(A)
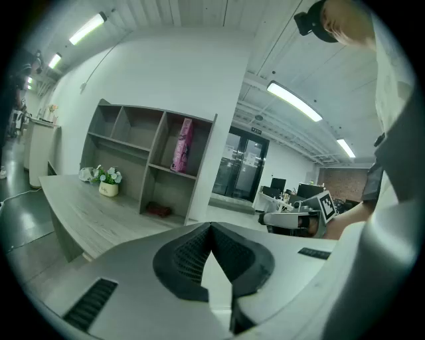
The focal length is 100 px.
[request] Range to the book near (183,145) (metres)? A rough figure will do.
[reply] 0.4 m.
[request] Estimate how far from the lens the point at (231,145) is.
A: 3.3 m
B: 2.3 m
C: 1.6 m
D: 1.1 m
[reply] A
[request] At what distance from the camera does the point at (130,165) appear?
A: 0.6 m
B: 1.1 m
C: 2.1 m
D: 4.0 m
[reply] A
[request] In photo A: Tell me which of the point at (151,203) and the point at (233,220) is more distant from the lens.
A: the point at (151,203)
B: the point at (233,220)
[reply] B
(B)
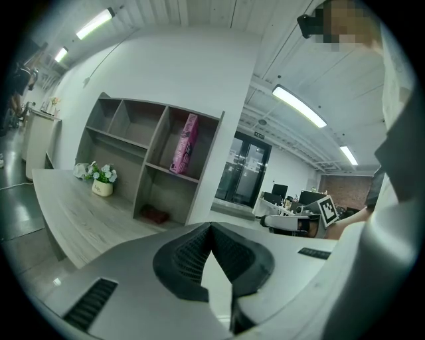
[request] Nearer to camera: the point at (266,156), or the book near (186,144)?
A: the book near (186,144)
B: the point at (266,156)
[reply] A
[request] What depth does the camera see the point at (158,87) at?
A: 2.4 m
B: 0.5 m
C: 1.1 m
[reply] B
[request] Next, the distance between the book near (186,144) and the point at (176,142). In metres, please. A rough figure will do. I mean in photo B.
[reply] 0.2 m.
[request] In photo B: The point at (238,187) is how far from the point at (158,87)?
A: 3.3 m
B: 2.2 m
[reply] A
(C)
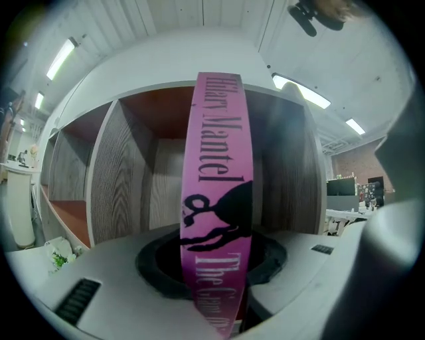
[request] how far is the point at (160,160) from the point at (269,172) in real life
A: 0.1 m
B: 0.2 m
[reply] B
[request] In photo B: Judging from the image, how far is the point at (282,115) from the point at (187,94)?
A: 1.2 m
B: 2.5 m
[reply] B
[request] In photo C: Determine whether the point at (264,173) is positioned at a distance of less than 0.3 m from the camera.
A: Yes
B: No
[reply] A
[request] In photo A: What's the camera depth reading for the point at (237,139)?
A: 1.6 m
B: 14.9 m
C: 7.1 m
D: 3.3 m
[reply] D
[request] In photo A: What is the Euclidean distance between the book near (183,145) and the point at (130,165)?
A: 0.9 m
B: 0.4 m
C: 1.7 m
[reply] B
